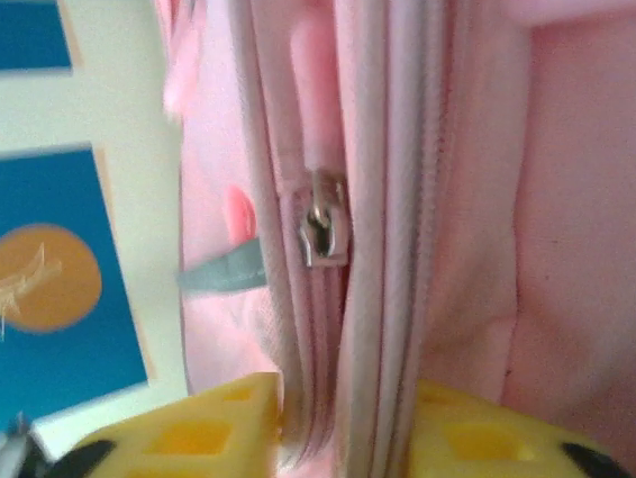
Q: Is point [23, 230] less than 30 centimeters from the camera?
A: Nope
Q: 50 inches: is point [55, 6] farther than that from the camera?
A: Nope
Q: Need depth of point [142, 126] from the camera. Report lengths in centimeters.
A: 70.8 centimeters
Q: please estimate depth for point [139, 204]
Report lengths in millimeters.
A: 727 millimeters
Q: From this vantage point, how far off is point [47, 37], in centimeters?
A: 63.0 centimeters
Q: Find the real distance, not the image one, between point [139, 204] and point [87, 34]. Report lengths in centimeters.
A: 26.1 centimeters
